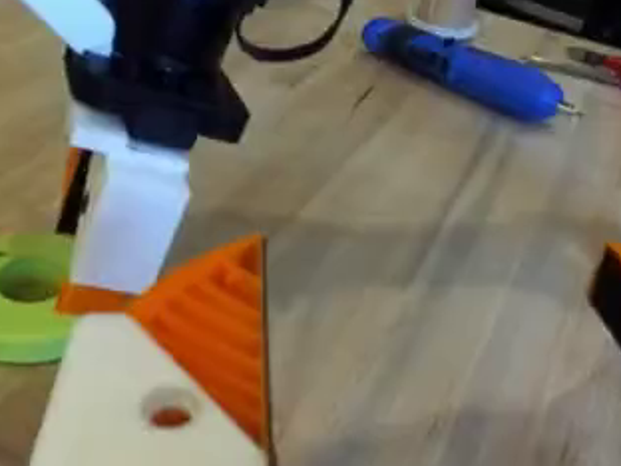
How far away from the viewer does the surface at x=524, y=385 sit? Measure in centimetres. No need to be exact. 41 centimeters
Is the surface at x=325, y=126 more than 100 centimeters from where the picture was taken? no
Which has the larger depth value, the surface at x=494, y=307 or the surface at x=598, y=150? the surface at x=598, y=150
I'm trying to tell which is farther from the camera, the surface at x=6, y=399 or the surface at x=379, y=337. the surface at x=379, y=337
What's the distance to the surface at x=144, y=465 from the camera position? Measure in centimetres. No need to be exact. 10 centimeters
